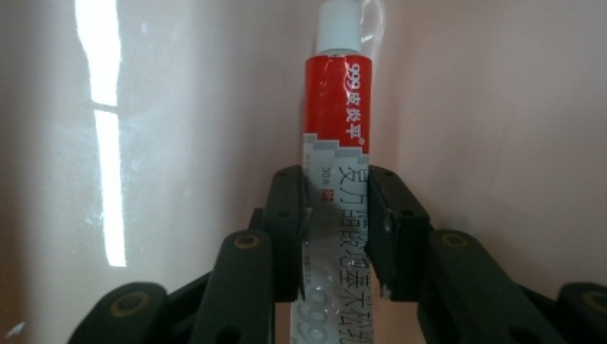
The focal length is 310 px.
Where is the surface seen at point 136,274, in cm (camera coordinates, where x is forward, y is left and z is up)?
(12.7, 6.9, -4.2)

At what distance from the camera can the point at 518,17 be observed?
0.259 feet

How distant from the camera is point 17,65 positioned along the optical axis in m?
0.10

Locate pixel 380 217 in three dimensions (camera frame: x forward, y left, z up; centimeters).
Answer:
(8.4, -2.1, -1.2)

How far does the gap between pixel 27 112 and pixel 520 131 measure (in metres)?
0.15

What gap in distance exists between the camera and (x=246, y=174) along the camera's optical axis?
5.28 inches

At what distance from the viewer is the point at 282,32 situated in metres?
0.13

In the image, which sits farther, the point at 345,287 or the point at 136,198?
the point at 136,198

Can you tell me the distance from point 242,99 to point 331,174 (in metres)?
0.06

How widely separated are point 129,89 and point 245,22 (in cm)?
5.1

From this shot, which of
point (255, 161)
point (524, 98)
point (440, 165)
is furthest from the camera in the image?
point (255, 161)

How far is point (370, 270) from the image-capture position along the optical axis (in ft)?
0.31

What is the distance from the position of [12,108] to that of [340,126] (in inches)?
4.28

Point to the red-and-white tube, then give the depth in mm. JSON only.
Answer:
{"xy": [337, 144], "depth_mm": 95}

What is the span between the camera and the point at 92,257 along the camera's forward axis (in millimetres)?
121

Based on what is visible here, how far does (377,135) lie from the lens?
5.44 inches

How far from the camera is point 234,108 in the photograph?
0.13 metres

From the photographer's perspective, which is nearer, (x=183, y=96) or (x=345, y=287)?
(x=345, y=287)
